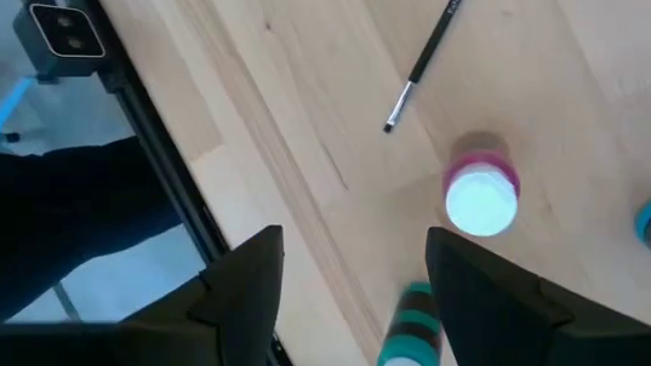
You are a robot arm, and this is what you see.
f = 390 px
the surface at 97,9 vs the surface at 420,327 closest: the surface at 420,327
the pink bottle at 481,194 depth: 15.6cm
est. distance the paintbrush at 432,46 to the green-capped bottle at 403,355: 17.9cm
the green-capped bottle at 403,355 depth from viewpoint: 21.3cm
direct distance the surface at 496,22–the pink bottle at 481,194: 12.5cm
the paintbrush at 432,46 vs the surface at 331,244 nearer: the paintbrush at 432,46
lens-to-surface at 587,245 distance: 23.8cm
